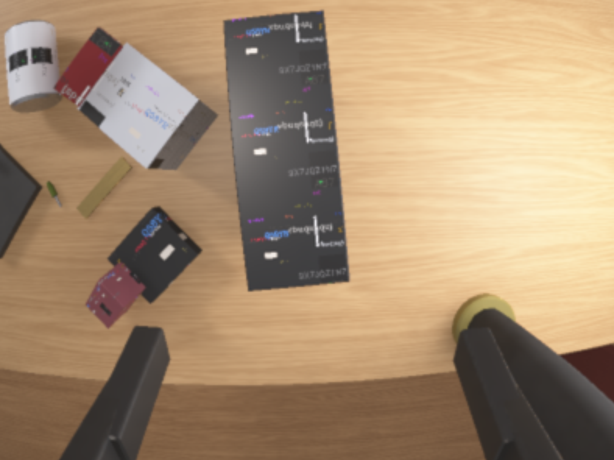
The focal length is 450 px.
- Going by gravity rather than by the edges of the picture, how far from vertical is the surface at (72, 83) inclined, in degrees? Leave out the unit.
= 59
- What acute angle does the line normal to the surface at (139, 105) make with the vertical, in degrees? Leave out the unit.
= 0
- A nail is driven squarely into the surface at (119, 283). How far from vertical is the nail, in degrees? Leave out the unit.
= 56
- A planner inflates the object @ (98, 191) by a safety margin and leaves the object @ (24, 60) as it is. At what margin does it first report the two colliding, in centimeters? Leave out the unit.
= 12
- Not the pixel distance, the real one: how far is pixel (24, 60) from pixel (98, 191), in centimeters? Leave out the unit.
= 20
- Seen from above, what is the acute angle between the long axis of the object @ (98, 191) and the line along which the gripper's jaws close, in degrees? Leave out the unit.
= 45
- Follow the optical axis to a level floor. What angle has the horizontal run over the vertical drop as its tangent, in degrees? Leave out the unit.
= 7
